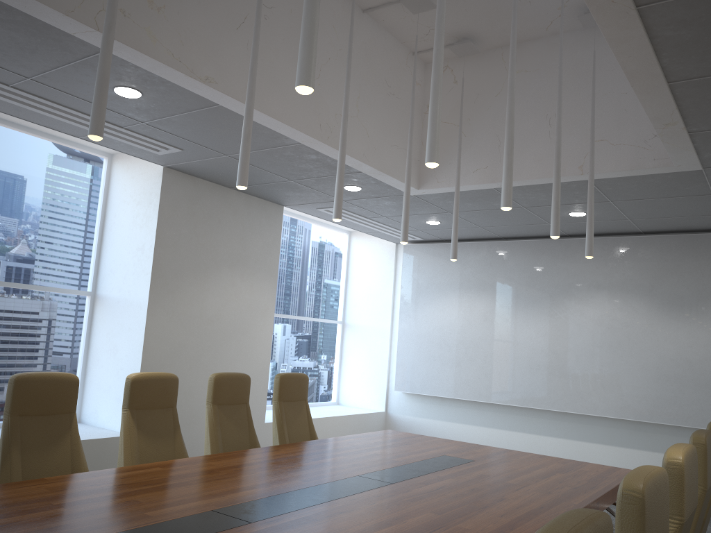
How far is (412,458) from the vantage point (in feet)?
15.2

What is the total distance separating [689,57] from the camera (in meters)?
3.56

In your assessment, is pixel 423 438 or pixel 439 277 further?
pixel 439 277

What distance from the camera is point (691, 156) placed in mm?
5204

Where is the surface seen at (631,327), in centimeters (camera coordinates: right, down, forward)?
(371, 82, 827)

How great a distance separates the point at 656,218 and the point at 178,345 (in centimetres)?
592

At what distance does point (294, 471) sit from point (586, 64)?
15.6 feet

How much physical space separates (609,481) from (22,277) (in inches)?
233

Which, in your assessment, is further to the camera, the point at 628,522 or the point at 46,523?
the point at 46,523

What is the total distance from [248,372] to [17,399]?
4207 millimetres

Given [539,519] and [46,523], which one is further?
[539,519]

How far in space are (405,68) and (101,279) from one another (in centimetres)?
422

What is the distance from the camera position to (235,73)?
15.3 ft

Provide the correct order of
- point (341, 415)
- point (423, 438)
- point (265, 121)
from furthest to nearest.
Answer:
point (341, 415) > point (423, 438) > point (265, 121)

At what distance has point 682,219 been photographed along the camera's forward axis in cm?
752

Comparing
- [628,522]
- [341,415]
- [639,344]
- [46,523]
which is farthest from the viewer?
[341,415]

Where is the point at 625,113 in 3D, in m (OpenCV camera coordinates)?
(2.54, -1.44, 5.79)

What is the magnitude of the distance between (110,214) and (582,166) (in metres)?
5.25

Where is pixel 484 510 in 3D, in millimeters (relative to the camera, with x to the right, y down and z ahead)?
(688, 1297, 3272)

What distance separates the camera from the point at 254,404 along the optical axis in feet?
25.9

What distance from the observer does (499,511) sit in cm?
328

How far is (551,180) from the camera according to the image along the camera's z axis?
20.4ft

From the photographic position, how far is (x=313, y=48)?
2.26 meters
